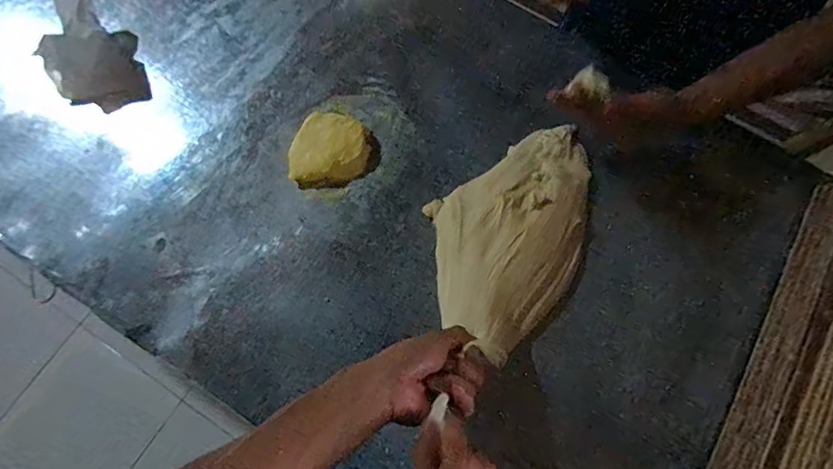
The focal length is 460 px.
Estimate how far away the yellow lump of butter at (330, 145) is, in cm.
56.9
